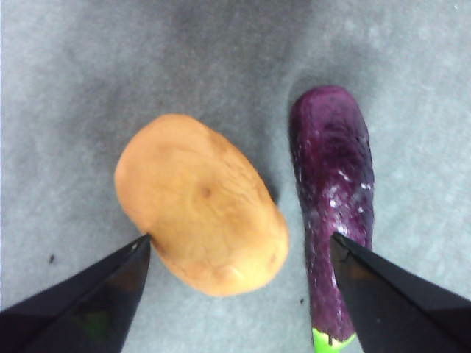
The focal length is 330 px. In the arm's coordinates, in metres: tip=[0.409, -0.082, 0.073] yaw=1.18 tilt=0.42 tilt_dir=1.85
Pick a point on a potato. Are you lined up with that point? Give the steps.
Potato: pixel (192, 193)
Spot straight below the gripper: (234, 239)
Offset right in the image ≈ -0.017 m
Offset up in the image ≈ 0.020 m
Image right, in the arm's axes = (cos(yaw), sin(yaw)) = (cos(1.18), sin(1.18)) = (0.381, 0.925)
Image up, in the arm's axes = (-sin(yaw), cos(yaw)) = (-0.925, 0.381)
Move = offset right · image right + offset up · image up = -0.017 · (0.381, 0.925) + 0.020 · (-0.925, 0.381) = (-0.025, -0.008) m
Target = tip + move = (0.409, -0.082) + (-0.025, -0.008) = (0.384, -0.090) m
Distance to move = √((-0.025)² + (-0.008)²) = 0.026 m
Lined up (within 0.02 m)? 0.026 ≥ 0.02, so no
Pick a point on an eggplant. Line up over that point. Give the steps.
Eggplant: pixel (329, 143)
Spot straight below the gripper: (234, 239)
Offset right in the image ≈ 0.056 m
Offset up in the image ≈ 0.040 m
Image right, in the arm's axes = (cos(yaw), sin(yaw)) = (cos(1.18), sin(1.18)) = (0.381, 0.925)
Image up, in the arm's axes = (-sin(yaw), cos(yaw)) = (-0.925, 0.381)
Move = offset right · image right + offset up · image up = 0.056 · (0.381, 0.925) + 0.040 · (-0.925, 0.381) = (-0.016, 0.067) m
Target = tip + move = (0.409, -0.082) + (-0.016, 0.067) = (0.393, -0.015) m
Distance to move = √((-0.016)² + 0.067²) = 0.069 m
Lined up before moving (within 0.02 m)? 0.069 ≥ 0.02, so no
